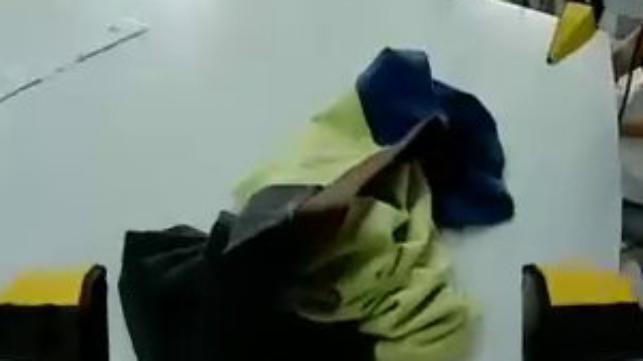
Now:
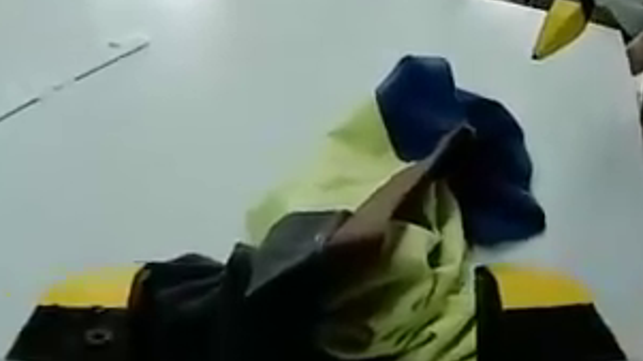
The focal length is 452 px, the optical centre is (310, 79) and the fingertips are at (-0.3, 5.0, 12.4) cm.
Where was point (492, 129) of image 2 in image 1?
[466, 120]
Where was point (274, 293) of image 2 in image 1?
[247, 254]
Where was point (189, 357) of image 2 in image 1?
[174, 316]
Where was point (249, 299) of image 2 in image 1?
[225, 257]
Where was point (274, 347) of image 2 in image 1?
[251, 306]
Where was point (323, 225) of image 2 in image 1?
[296, 196]
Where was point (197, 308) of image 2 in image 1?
[178, 275]
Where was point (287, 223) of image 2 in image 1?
[265, 193]
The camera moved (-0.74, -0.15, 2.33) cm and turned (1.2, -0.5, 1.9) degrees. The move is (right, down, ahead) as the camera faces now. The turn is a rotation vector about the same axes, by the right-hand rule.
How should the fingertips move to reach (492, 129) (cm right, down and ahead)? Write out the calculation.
In image 1: (466, 120)
Lens distortion: too large to triangulate
Depth ≈ 29.4 cm
Right of the camera ≈ 12.6 cm
Down from the camera ≈ 3.4 cm
Offset = (right, down, depth) - fingertips = (12.6, 3.4, 29.4) - (-0.3, 5.0, 12.4) = (12.9, -1.6, 17.0) cm
Between the fingers? no
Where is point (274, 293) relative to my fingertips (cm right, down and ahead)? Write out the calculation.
In image 1: (247, 254)
Lens distortion: too large to triangulate
Depth ≈ 15.1 cm
Right of the camera ≈ -1.3 cm
Down from the camera ≈ 7.8 cm
Offset = (right, down, depth) - fingertips = (-1.3, 7.8, 15.1) - (-0.3, 5.0, 12.4) = (-1.0, 2.8, 2.7) cm
Between the fingers? no
